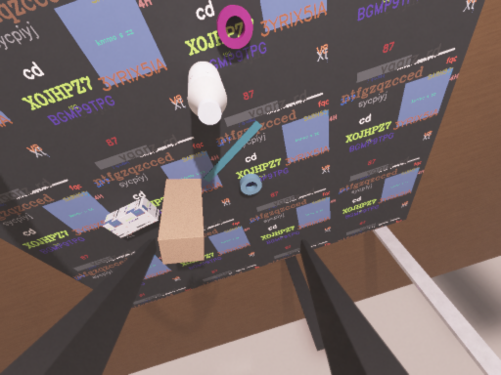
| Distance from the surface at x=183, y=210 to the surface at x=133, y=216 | 16 cm |
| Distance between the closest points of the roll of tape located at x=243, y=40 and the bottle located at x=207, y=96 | 4 cm |
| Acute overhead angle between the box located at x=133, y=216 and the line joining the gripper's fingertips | 25 degrees |
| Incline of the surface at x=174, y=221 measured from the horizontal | 90 degrees |
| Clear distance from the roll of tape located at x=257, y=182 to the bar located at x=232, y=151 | 6 cm |
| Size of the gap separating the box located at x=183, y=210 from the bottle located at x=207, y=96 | 20 cm |
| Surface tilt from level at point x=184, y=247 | 0 degrees |
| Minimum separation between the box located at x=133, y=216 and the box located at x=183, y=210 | 4 cm |
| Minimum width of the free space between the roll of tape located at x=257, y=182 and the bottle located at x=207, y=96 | 22 cm |
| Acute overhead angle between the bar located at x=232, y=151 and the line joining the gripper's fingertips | 48 degrees |
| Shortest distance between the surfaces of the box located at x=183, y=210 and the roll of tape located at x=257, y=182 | 10 cm |
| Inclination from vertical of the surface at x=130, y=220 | 89 degrees |
